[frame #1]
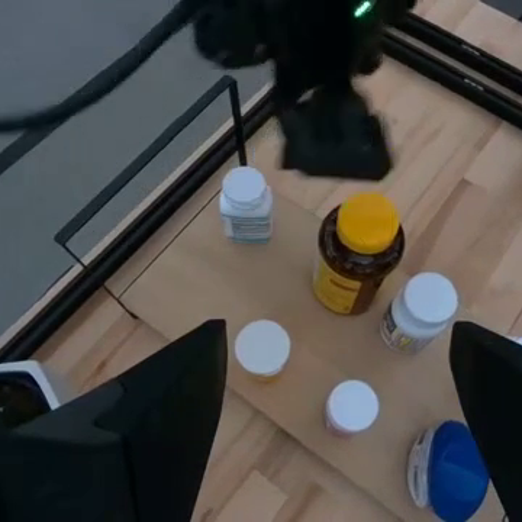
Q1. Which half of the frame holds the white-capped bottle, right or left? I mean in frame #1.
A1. right

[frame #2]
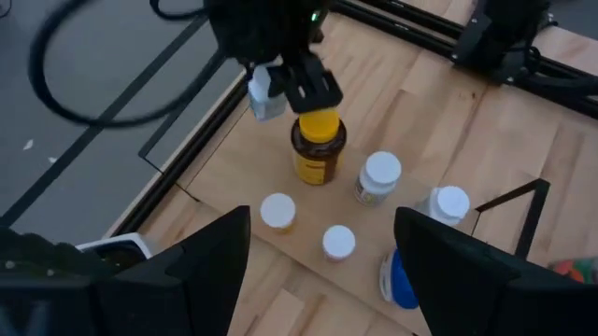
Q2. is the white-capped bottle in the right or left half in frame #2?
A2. right

